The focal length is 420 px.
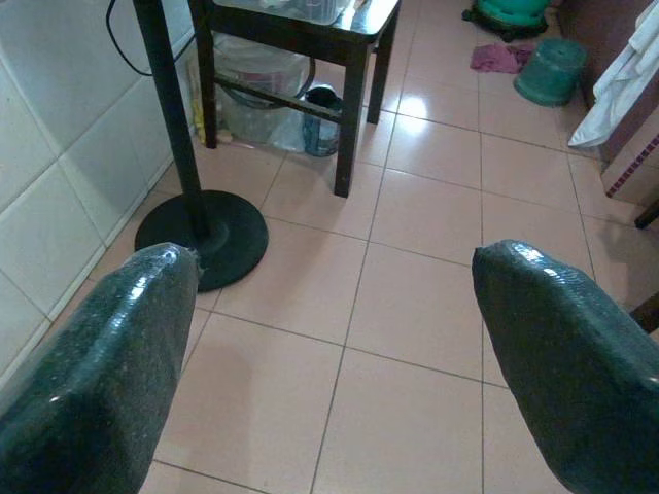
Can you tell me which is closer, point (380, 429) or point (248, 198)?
point (380, 429)

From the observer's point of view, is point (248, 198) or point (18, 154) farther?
point (248, 198)

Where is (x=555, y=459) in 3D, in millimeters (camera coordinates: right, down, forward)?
(40, 38, 73)

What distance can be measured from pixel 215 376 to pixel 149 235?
35.1cm

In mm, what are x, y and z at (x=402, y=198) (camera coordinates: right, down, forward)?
(189, -115, 1079)

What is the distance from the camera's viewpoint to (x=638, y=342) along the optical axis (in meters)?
0.060

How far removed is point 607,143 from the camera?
48.39 inches

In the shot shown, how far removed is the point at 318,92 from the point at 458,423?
2.758 feet

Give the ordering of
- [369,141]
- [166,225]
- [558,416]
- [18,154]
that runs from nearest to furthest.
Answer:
[558,416] → [18,154] → [166,225] → [369,141]

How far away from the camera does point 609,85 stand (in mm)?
1125

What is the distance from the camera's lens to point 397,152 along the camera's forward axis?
1.191m

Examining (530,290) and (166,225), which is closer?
(530,290)

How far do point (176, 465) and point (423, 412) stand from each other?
1.446ft

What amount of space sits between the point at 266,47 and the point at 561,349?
97.4cm

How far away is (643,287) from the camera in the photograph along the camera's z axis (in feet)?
3.143

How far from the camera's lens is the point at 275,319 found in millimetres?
856

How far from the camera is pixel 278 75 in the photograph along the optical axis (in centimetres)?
98.9

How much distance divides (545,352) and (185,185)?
2.684 ft

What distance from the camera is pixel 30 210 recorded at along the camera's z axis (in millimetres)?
683

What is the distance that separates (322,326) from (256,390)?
0.585 ft

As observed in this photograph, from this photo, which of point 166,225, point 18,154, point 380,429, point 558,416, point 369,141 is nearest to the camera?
point 558,416

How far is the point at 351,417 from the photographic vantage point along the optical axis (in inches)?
29.91

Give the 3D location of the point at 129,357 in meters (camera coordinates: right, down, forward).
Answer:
(-0.031, 0.018, 0.064)
